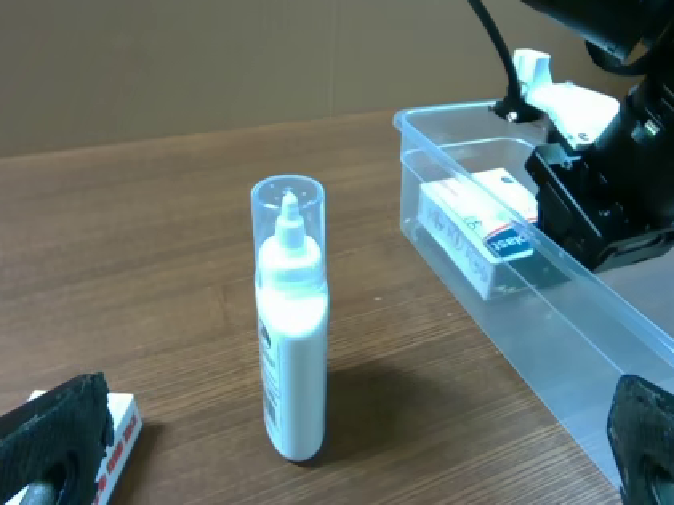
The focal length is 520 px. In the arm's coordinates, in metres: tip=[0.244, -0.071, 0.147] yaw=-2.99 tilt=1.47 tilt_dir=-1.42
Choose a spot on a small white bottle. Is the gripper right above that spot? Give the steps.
Small white bottle: at (288, 199)
Where the gripper would land: below the picture
Gap right in the picture ~ -0.026 m
Gap up in the picture ~ 0.111 m
Picture right, in the arm's axes = (cos(yaw), sin(yaw)) = (cos(-2.99), sin(-2.99)) = (-0.989, -0.151)
Picture up, in the arm's axes = (-sin(yaw), cos(yaw)) = (0.151, -0.989)
Move = gap right * picture right + gap up * picture up = -0.026 * (-0.989, -0.151) + 0.111 * (0.151, -0.989) = (0.042, -0.106) m
Goal = tip + move = (0.244, -0.071) + (0.042, -0.106) = (0.286, -0.177) m
Length of the move = sqrt(0.042**2 + (-0.106)**2) = 0.114 m
Lined up (within 0.02 m)? 0.114 >= 0.02, so no
